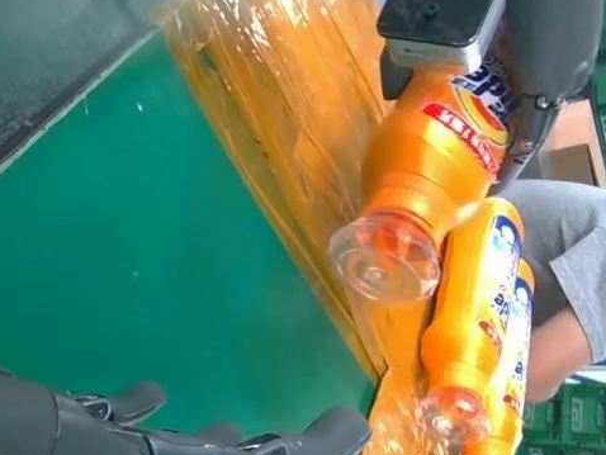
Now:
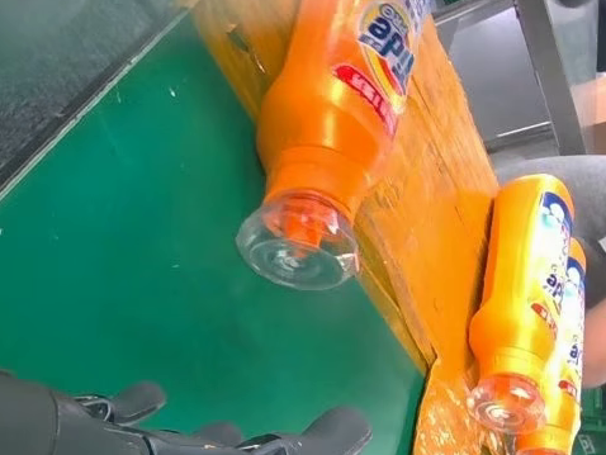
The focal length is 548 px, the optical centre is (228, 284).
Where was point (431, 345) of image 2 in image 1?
[383, 357]
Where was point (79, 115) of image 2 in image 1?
[46, 126]
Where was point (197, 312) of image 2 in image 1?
[154, 318]
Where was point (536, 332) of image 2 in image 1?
[482, 348]
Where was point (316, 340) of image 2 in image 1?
[270, 349]
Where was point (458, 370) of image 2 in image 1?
[408, 382]
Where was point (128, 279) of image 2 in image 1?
[88, 285]
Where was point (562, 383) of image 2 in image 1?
[506, 397]
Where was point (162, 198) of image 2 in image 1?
[125, 208]
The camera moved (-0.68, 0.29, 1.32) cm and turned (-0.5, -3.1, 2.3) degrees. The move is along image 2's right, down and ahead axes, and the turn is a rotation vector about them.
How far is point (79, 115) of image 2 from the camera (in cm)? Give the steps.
Same point in image 1: (46, 126)
Lens distortion: small
Without the rotation = (46, 126) rotated by (0.5, 3.1, -2.3) degrees = (72, 130)
Shift in y = 130 − 115 = 15 px
Pixels from centre = 130 − 284 = -154 px
Depth = (focal length × move down − pixels from centre × move ahead) / shift = (548 × 0.29 − (-154) × 1.32) / 15 = (158.92 − (-203.28)) / 15 = 362.2 / 15 = 24.1 cm
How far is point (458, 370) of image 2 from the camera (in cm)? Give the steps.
Same point in image 1: (408, 382)
Lens distortion: small
Without the rotation = (408, 382) rotated by (0.5, 3.1, -2.3) degrees = (445, 371)
Shift in x = 445 − 458 = -13 px
Pixels from centre = 445 − 228 = 217 px
Depth = (focal length × move right − pixels from centre × move ahead) / shift = (548 × (-0.68) − 217 × 1.32) / (-13) = (-372.64 − 286.44) / (-13) = -659.08 / (-13) = 50.7 cm
